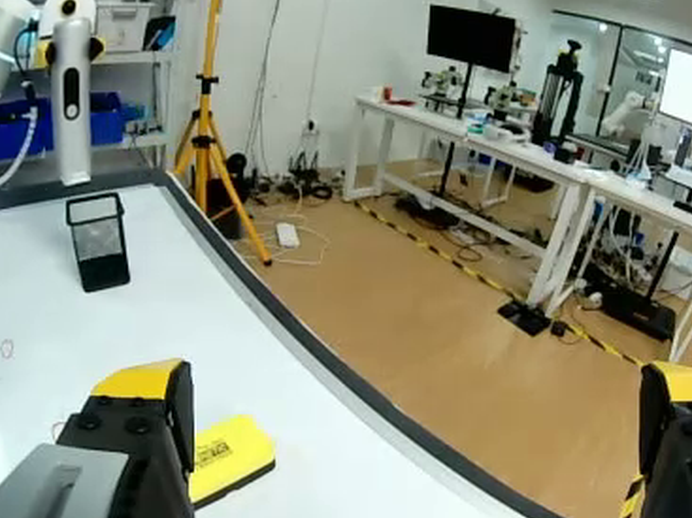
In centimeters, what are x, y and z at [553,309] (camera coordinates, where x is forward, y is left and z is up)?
(180.1, -102.4, -28.7)

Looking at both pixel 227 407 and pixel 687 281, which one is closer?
pixel 227 407

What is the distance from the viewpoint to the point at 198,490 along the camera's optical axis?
24.9cm

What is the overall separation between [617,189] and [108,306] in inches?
70.39

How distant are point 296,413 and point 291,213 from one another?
2204mm

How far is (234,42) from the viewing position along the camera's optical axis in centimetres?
224.0

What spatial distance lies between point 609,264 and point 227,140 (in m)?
2.767

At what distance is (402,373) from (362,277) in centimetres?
65.3

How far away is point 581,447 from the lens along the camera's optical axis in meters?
1.118

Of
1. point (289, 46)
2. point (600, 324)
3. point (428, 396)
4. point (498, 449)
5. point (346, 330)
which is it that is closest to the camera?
point (498, 449)

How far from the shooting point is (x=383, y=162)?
2898mm

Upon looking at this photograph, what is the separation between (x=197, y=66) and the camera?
213.3 cm

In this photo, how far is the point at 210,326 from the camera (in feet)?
1.431

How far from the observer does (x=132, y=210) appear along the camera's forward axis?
2.105 feet

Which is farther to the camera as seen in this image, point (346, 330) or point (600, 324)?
point (600, 324)

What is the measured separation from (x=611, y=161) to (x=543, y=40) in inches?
128.53

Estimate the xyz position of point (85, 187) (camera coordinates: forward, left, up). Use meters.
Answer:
(0.675, 0.537, 0.117)

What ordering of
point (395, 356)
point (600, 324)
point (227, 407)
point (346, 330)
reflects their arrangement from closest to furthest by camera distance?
point (227, 407) → point (395, 356) → point (346, 330) → point (600, 324)

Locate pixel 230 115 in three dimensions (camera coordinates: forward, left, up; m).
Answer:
(2.490, 0.806, 0.928)

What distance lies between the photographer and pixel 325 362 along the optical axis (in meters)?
0.416

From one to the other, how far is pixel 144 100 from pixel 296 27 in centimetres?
120.0

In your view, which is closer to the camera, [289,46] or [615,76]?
[289,46]

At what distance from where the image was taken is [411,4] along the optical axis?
293.8 centimetres
